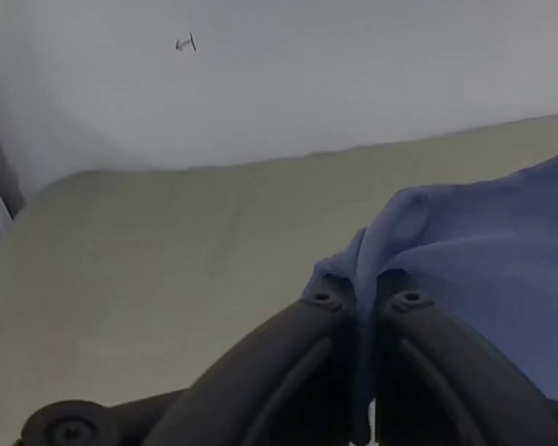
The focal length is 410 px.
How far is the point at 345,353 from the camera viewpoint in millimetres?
96

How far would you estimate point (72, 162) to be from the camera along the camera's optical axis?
1023mm

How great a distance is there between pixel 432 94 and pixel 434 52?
10.2 centimetres

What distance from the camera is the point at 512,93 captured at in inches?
33.47

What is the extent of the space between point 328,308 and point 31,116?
1.117 m

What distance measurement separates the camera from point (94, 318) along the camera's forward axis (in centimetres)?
60.0

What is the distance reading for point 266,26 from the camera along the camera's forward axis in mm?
788

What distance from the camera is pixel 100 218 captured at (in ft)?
2.633

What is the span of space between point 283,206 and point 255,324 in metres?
0.264

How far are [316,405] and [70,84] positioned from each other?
3.350ft

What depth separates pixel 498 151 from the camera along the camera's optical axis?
76.1cm

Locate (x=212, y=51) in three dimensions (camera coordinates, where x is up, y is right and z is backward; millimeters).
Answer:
(358, -155, -828)

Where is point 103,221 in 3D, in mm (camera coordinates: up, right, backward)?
(-13, -351, -797)

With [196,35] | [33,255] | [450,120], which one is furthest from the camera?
[450,120]

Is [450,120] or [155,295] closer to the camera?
[155,295]

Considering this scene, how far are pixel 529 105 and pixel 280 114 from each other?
2.072 ft

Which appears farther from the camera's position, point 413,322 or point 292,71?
point 292,71

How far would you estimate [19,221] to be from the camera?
827 millimetres

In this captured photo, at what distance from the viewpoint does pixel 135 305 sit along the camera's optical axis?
0.613 metres

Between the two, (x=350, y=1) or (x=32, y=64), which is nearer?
(x=350, y=1)

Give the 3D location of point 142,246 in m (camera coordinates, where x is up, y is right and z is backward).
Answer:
(-0.050, -0.241, -0.720)

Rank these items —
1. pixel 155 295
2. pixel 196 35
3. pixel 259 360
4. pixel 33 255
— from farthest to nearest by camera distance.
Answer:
pixel 196 35, pixel 33 255, pixel 155 295, pixel 259 360

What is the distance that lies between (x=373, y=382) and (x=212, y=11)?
839mm
